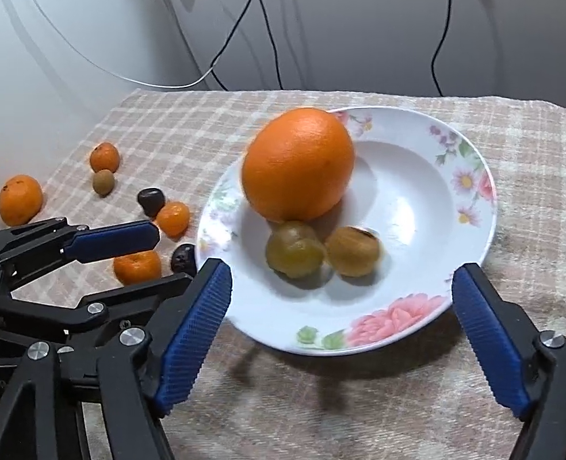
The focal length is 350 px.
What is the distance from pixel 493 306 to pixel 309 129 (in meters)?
0.143

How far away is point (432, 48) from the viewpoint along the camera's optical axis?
0.379 metres

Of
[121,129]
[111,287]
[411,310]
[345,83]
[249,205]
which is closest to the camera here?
[411,310]

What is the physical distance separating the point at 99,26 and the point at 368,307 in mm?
571

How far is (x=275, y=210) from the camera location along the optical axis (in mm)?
205

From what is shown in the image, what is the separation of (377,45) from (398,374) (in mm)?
419

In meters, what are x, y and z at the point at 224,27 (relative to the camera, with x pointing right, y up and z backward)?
(-0.110, 0.334, -0.523)

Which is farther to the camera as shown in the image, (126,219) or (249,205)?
(126,219)

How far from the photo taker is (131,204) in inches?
12.91

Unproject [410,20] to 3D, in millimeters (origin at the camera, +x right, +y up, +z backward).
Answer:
(154, 258, -363)

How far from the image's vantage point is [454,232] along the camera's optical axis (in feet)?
0.565

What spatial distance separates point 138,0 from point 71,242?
0.520m

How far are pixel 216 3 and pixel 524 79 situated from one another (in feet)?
1.589

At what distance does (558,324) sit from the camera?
0.138 m

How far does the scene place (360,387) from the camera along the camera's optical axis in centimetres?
16.3

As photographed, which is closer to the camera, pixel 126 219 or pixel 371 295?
pixel 371 295

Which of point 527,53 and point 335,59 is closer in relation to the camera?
point 527,53

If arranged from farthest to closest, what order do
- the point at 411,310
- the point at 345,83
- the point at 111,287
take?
the point at 345,83
the point at 111,287
the point at 411,310

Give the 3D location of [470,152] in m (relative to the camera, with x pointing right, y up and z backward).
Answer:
(0.111, 0.045, -0.187)

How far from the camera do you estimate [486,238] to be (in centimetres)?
14.9

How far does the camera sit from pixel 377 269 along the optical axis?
7.61 inches

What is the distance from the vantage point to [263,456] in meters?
0.155

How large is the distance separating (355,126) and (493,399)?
0.201 m
